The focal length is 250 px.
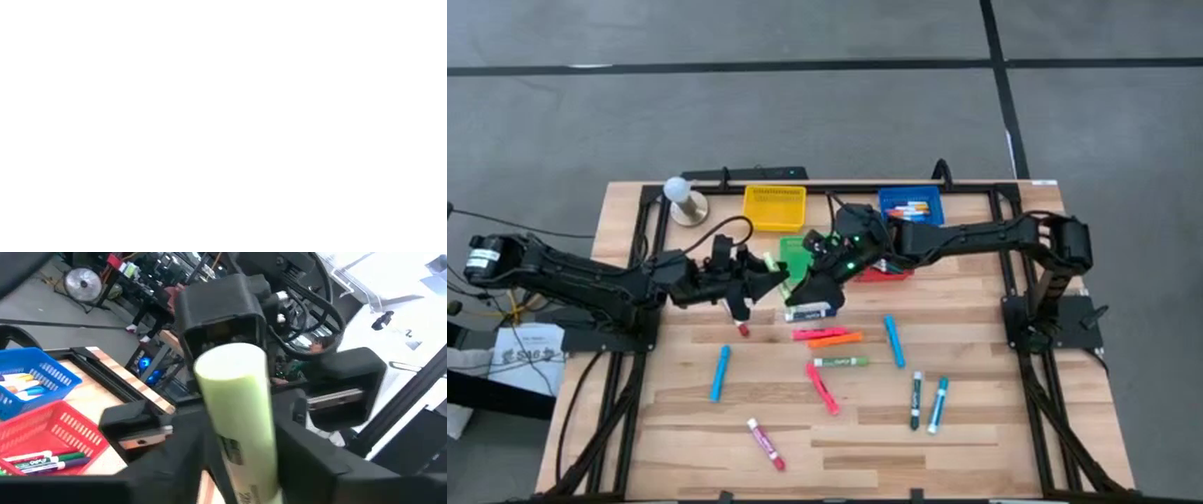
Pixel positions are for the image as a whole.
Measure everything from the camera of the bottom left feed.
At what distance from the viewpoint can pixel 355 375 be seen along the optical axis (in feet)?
0.50

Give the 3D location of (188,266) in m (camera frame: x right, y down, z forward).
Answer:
(-0.569, -1.830, 4.096)

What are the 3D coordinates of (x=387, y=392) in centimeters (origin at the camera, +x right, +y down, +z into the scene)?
(232.5, 20.7, 355.3)

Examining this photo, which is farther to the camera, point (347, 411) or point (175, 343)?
point (175, 343)

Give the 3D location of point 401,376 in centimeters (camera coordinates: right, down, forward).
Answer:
(249.8, -2.1, 352.7)

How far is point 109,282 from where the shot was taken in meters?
4.03

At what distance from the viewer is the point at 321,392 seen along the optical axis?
0.565ft

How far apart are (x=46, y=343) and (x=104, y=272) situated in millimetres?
2176

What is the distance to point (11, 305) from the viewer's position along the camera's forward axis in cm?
249.5

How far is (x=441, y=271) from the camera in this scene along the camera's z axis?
2.40 m

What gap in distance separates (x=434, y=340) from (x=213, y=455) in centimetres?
435.7

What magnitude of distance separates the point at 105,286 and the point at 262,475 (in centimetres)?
462.6

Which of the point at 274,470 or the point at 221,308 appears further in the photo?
the point at 221,308

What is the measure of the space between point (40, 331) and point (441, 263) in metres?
3.92

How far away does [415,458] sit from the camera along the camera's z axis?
2.29m

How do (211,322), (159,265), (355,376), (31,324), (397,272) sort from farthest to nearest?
(159,265) → (397,272) → (31,324) → (355,376) → (211,322)

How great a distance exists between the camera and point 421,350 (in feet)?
11.54

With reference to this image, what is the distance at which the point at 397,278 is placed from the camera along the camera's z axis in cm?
335.1

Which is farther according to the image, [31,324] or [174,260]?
[174,260]

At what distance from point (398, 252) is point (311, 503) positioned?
12.705 feet

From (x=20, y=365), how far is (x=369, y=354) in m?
0.56

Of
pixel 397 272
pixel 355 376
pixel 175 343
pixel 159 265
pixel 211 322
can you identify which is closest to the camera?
pixel 211 322

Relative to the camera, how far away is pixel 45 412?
14.52 inches
